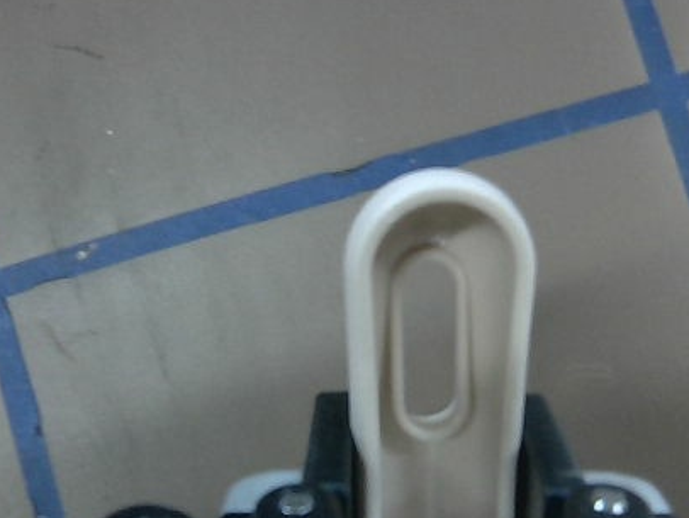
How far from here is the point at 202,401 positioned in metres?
0.250

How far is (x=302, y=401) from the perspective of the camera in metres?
0.249

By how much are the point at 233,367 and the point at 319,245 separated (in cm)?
4.8

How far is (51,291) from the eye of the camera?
0.256 m

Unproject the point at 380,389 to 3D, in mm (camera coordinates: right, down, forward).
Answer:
(7, 25, 152)

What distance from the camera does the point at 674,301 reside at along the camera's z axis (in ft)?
0.807

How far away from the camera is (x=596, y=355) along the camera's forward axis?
24.5 cm

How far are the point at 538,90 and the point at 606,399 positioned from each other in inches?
4.00

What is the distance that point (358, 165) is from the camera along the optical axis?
25.5cm

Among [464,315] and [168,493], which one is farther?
[168,493]

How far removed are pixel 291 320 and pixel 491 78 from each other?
0.102 meters

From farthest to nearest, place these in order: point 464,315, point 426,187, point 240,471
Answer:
point 240,471 > point 464,315 > point 426,187

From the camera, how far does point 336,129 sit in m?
0.257

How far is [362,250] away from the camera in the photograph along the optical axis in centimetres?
13.5

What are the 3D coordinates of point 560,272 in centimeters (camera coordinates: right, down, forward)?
(6.9, 0.4, 24.9)

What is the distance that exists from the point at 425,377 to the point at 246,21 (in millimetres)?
131

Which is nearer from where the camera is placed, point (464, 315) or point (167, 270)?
point (464, 315)

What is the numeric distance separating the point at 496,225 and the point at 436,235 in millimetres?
13

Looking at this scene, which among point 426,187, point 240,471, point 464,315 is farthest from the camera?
point 240,471

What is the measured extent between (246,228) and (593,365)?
119 millimetres

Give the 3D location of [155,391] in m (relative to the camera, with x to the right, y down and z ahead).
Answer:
(-0.060, 0.042, 0.251)

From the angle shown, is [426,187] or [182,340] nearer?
[426,187]

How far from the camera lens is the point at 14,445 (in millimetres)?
251
